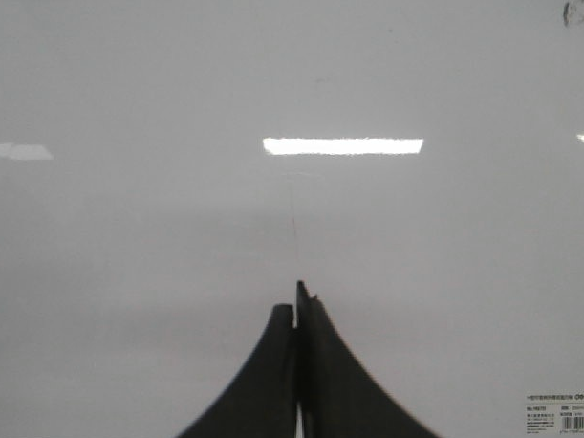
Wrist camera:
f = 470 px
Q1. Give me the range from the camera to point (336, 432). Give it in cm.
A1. 6.5cm

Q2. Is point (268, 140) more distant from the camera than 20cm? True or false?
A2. true

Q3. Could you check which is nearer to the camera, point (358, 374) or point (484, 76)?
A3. point (358, 374)

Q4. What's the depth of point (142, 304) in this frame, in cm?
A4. 32.8cm

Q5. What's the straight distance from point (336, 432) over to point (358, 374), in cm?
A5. 1.8cm

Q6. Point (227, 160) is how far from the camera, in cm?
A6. 31.2cm

